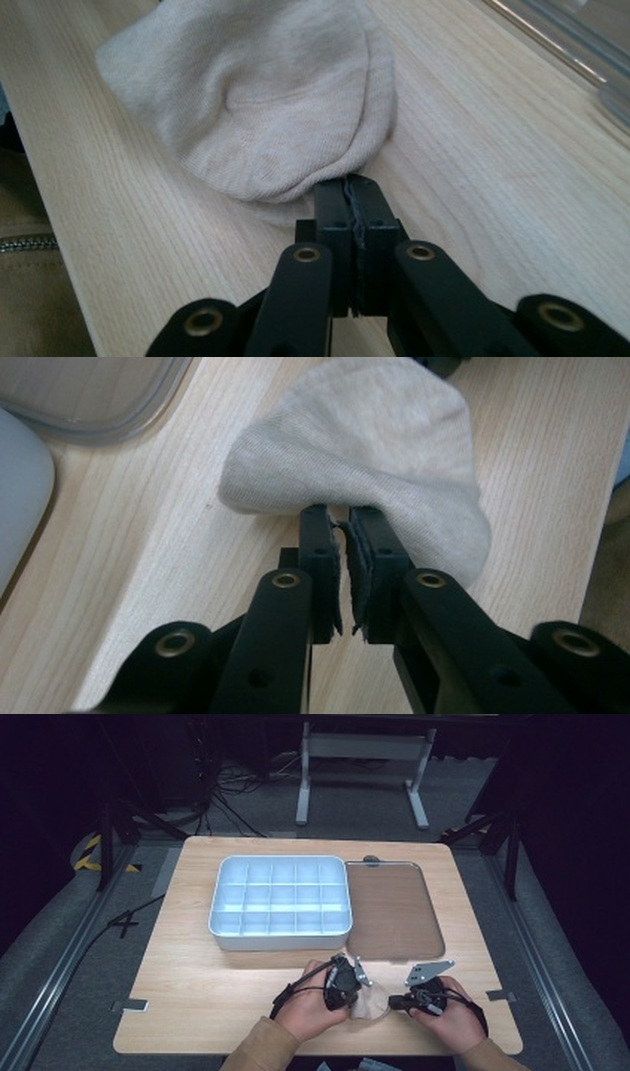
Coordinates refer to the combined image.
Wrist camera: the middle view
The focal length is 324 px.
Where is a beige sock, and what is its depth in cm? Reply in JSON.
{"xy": [364, 454], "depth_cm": 11.5}
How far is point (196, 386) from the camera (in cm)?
15.1
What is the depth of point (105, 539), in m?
0.139
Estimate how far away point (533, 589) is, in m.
0.131
